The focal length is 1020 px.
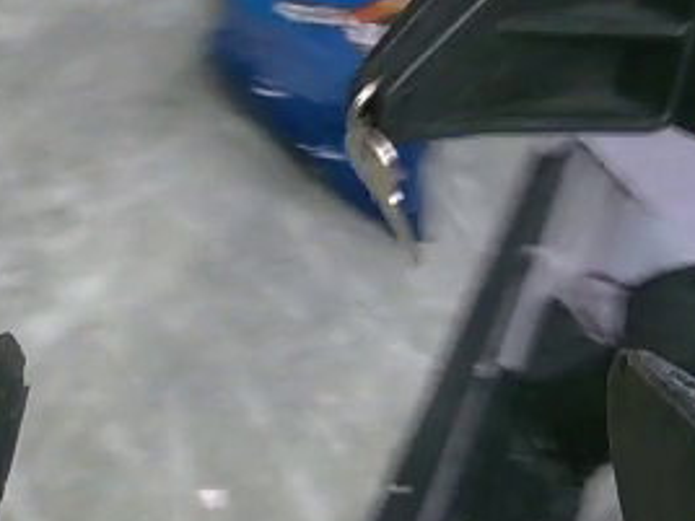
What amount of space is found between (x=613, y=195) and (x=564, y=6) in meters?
0.613

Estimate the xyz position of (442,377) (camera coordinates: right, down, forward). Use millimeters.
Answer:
(53, 65, 571)

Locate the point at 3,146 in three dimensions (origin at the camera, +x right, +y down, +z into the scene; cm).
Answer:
(-15.2, -5.1, 45.0)

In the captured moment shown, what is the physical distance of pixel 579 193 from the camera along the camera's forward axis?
775 mm

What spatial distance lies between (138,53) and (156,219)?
10.2 cm

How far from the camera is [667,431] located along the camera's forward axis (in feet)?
0.392

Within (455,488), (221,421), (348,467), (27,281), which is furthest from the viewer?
(455,488)

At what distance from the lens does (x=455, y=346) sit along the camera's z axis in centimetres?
59.2

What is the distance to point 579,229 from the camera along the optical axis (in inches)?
29.50

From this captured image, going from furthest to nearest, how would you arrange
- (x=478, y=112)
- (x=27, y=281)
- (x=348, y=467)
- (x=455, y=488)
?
(x=455, y=488)
(x=348, y=467)
(x=27, y=281)
(x=478, y=112)

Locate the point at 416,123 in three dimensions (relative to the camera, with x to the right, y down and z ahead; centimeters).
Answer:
(1.4, -2.8, 20.8)

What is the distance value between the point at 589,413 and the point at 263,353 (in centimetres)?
18.9

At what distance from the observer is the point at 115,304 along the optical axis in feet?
1.475

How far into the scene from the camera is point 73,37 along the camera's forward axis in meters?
0.507

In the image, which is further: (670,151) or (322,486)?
(670,151)

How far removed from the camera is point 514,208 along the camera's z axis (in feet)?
2.310

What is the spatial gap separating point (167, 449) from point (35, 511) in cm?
6.6

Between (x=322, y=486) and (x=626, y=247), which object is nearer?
(x=322, y=486)

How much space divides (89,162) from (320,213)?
0.141m

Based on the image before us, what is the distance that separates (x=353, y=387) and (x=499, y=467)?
9.7 centimetres

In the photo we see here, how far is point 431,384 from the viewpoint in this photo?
562 millimetres

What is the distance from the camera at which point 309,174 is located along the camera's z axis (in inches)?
22.77

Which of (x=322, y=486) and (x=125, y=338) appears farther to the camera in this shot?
(x=322, y=486)
